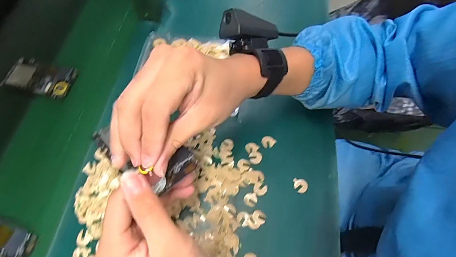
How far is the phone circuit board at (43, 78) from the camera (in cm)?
45.6
